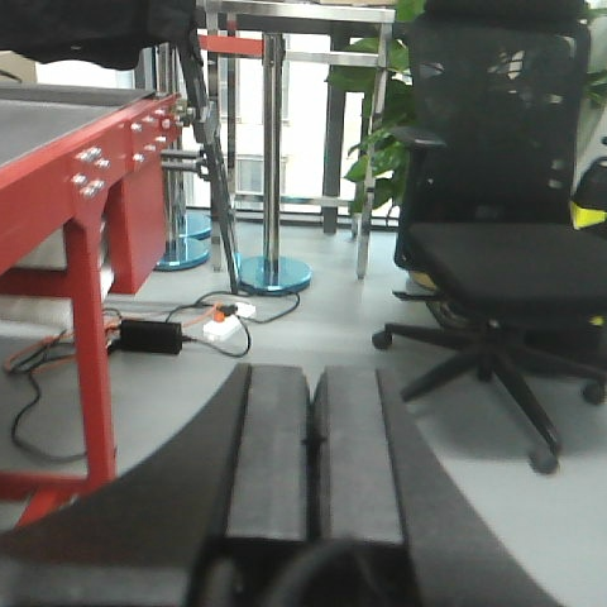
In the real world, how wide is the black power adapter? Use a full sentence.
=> The width across the black power adapter works out to 0.10 m.
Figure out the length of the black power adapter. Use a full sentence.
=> Based on the photo, the length of the black power adapter is estimated at 0.21 m.
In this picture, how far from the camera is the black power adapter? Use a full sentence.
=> The range from the camera to the black power adapter is 2.06 m.
